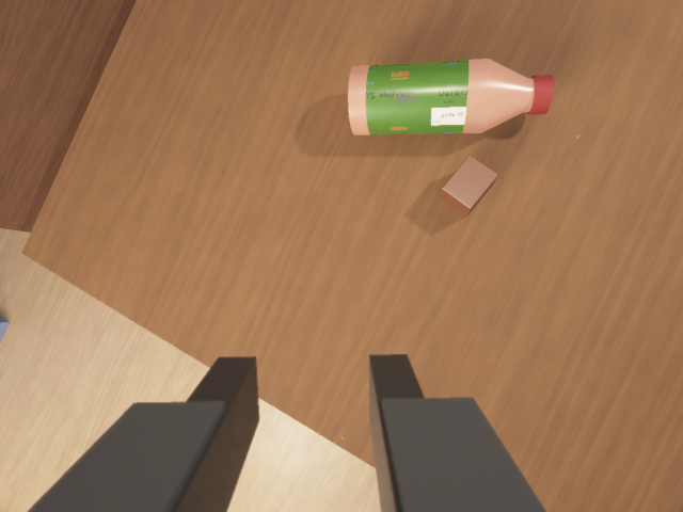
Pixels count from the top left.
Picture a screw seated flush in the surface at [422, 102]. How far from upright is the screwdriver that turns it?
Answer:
32 deg.
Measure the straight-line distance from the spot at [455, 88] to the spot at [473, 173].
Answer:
68 millimeters.
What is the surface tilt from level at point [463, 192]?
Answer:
0 deg.
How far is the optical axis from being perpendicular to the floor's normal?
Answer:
77 deg.
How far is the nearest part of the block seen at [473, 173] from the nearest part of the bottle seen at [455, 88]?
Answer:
23 millimeters.
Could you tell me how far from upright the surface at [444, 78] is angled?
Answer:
85 deg.
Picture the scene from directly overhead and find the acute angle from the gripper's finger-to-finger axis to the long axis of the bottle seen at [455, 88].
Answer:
5 deg.
